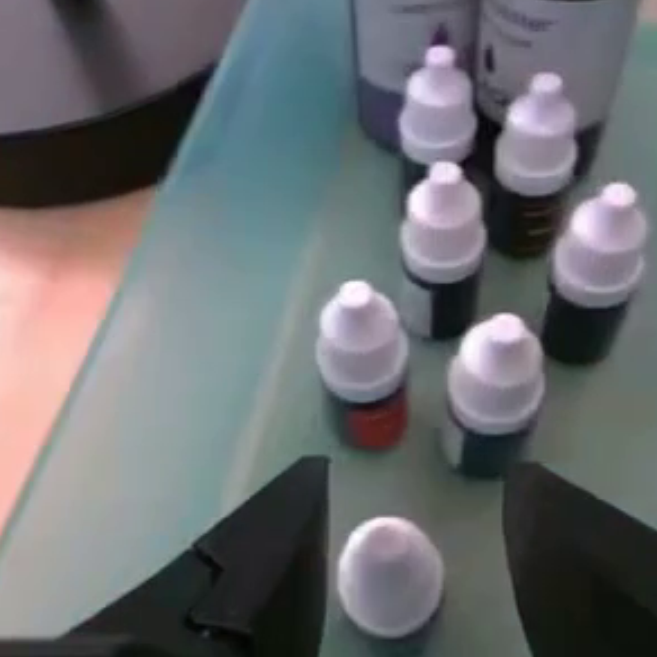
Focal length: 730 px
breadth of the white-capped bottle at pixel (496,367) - 1.7 centimeters.
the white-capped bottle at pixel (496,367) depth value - 13.1 centimeters.
